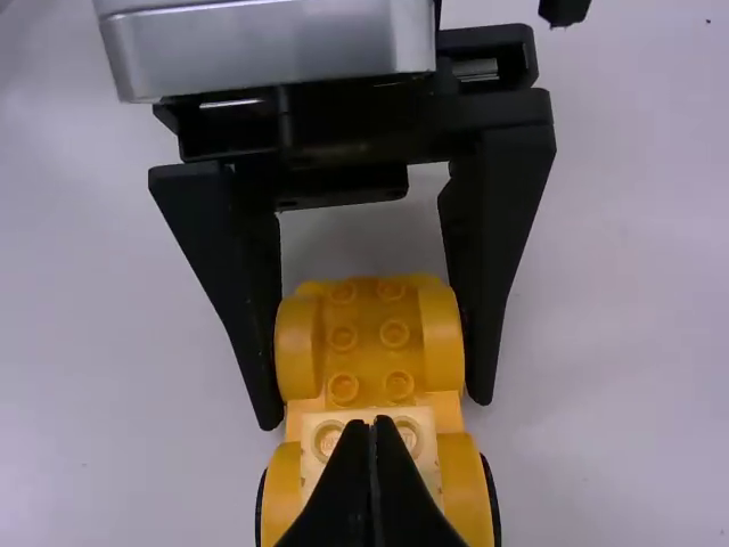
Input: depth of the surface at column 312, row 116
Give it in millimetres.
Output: 105 millimetres
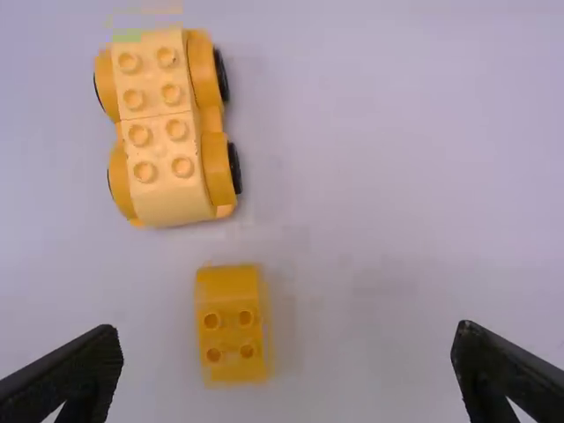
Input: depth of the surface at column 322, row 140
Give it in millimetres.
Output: 191 millimetres
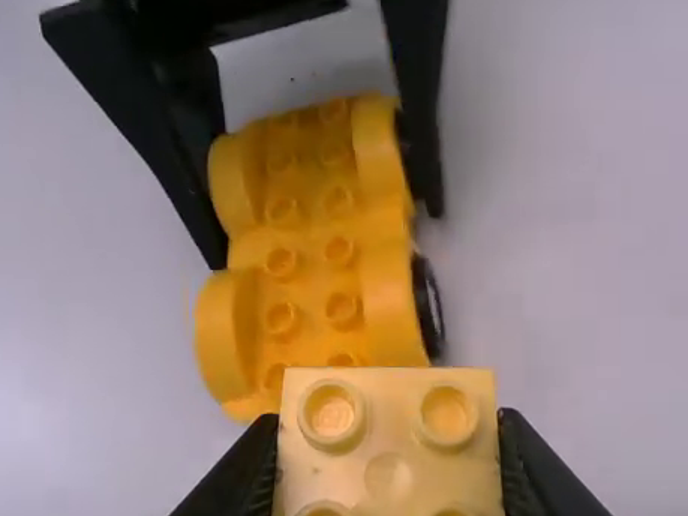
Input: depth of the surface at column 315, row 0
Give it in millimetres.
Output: 172 millimetres
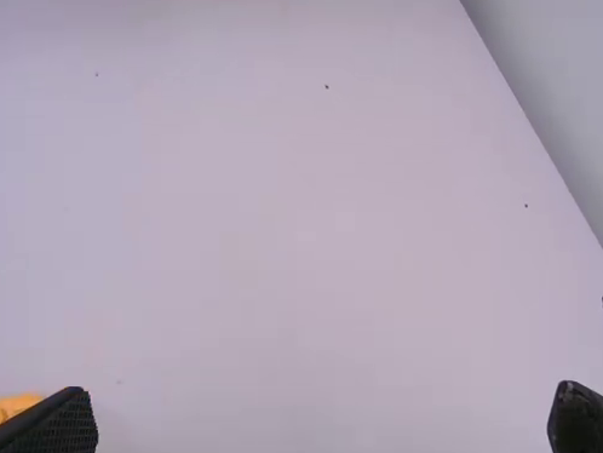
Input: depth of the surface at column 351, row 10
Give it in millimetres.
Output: 412 millimetres
